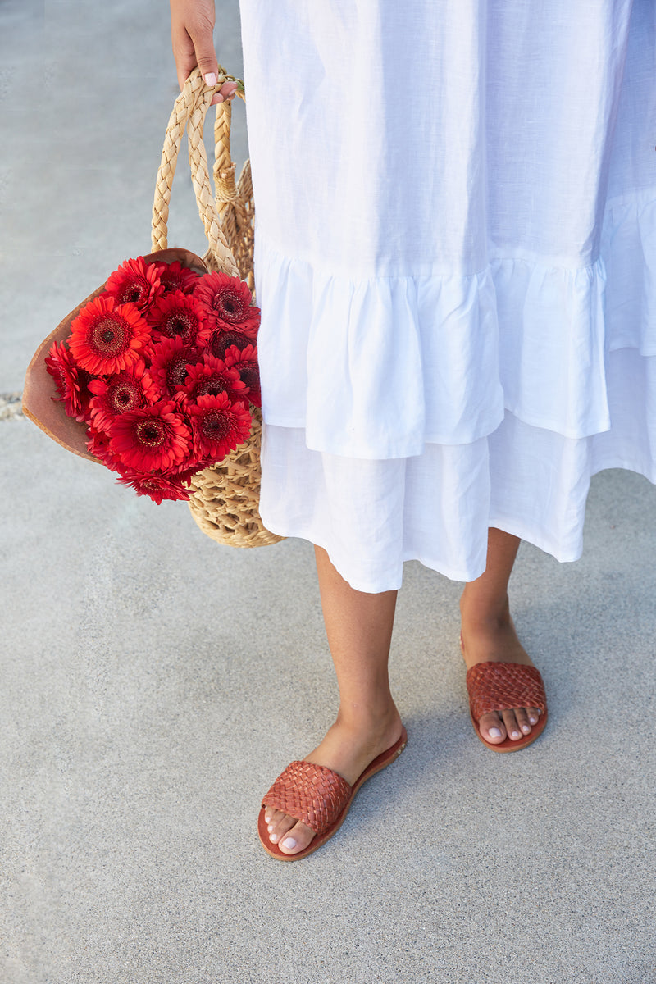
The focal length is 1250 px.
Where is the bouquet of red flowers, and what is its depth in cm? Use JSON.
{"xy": [161, 373], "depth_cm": 127.6}
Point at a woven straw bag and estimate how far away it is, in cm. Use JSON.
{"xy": [223, 254], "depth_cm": 142.6}
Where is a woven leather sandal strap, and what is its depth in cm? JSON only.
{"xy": [309, 794], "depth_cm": 154.6}
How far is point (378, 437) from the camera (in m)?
1.248
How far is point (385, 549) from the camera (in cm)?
132.0
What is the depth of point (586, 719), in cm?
166.8
